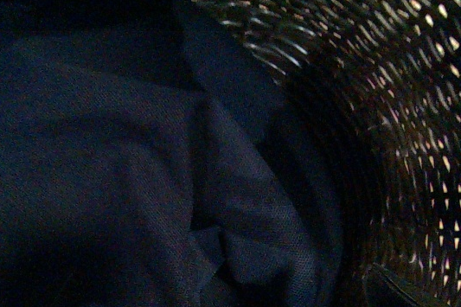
> Is the woven basket at column 393, row 115 still farther away than 310 mm along the line the tool tip is pointing? Answer yes or no.
No.
> Where's the clothes at column 123, row 185 relative to the claw, left or right?
left
> For the next grasp on the woven basket at column 393, row 115, shift left or shift right?
right
